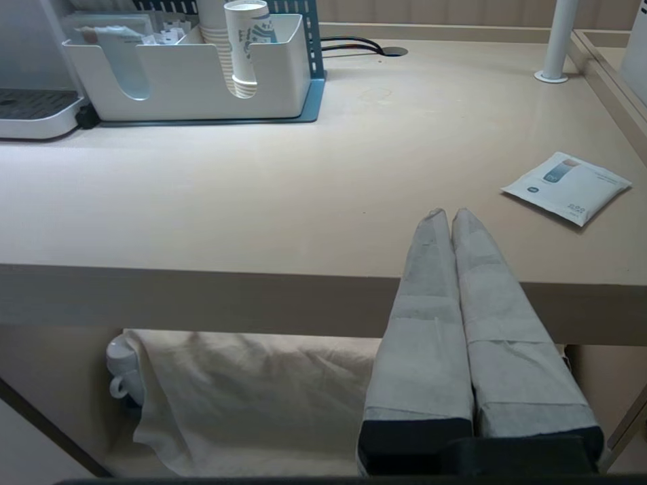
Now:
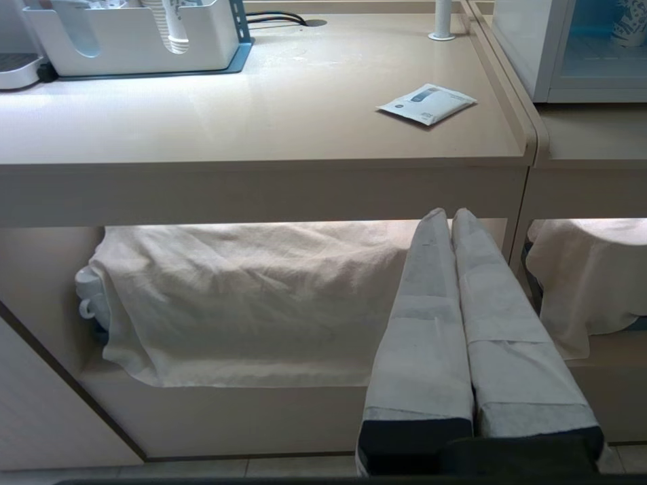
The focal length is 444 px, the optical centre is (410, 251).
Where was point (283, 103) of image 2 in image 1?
[377, 175]
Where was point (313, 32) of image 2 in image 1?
[395, 65]
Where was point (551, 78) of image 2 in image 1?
out of view
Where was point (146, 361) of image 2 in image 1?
[182, 447]
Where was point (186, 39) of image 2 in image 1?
[254, 81]
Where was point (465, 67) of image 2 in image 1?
[596, 125]
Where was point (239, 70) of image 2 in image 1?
[314, 118]
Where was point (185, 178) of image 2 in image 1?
[258, 291]
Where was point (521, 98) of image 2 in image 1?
out of view
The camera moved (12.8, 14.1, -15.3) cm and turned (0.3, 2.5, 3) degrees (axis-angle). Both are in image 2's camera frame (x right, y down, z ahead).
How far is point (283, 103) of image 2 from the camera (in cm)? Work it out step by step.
Match in image 1: (377, 175)
Lens distortion: small
With the camera's turn undone = (377, 175) rotated by (-0.3, -2.5, -3) degrees = (354, 179)
Shift in y = 179 - 103 = 76 px
Pixels from centre = 179 - 251 = -72 px
Depth = (focal length · move down - pixels from centre · move ahead) / shift = (444 · 14.1 - (-72) · (-15.3)) / 76 = (6260.4 - 1101.6) / 76 = 5158.8 / 76 = 67.9 cm
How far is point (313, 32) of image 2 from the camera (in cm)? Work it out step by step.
Match in image 1: (395, 65)
Lens distortion: small
With the camera's turn undone = (395, 65) rotated by (-0.3, -2.5, -3) degrees = (366, 69)
Shift in x = 366 - 313 = 53 px
Pixels from centre = 366 - 410 = -44 px
Depth = (focal length · move right - pixels from centre · move ahead) / shift = (444 · 12.8 - (-44) · (-15.3)) / 53 = (5683.2 - 673.2) / 53 = 5010 / 53 = 94.5 cm
